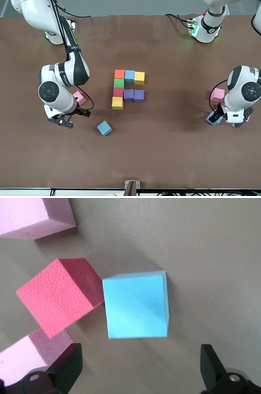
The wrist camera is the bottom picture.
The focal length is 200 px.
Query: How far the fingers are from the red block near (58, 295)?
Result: 10.3 cm
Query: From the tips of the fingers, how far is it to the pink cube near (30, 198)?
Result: 18.0 cm
